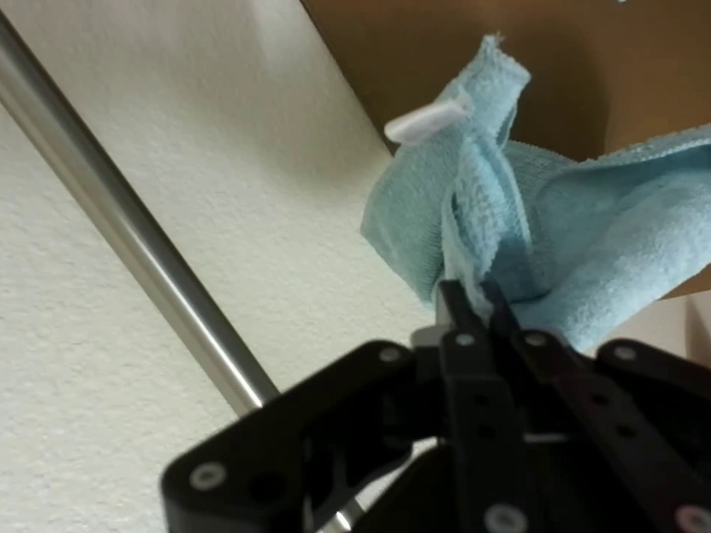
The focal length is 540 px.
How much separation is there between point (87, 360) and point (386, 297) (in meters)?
0.21

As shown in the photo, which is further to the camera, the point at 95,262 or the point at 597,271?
the point at 95,262

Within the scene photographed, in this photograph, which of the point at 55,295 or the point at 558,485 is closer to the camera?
the point at 558,485

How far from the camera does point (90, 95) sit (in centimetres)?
28.5

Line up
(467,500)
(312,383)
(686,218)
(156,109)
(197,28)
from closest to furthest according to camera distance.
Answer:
(467,500), (312,383), (686,218), (156,109), (197,28)

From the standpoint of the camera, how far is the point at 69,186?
0.20 m

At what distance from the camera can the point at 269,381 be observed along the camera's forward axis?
22.2 cm

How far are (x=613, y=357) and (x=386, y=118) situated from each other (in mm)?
339

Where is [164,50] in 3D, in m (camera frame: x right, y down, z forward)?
(-0.111, -0.126, 0.322)

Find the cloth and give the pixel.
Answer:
(609,236)

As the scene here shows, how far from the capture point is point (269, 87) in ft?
1.22

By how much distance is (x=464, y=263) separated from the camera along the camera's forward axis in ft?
0.53

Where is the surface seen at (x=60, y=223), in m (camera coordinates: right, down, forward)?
(-0.138, -0.020, 0.260)

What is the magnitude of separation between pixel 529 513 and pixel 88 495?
230 millimetres

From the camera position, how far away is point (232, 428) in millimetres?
98

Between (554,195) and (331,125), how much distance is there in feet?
0.82

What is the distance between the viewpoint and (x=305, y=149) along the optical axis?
15.03 inches

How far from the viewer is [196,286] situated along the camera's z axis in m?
0.21
